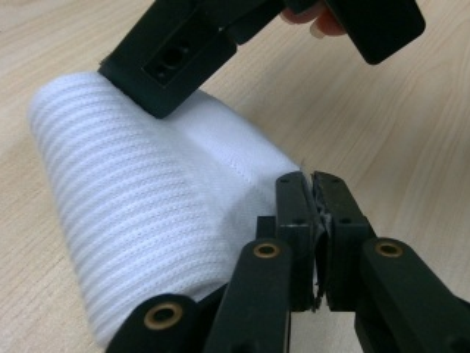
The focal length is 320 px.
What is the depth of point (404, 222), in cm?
15.2
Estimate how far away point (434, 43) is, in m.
0.22
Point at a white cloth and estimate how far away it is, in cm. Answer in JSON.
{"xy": [131, 214], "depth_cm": 8.4}
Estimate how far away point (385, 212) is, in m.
0.15
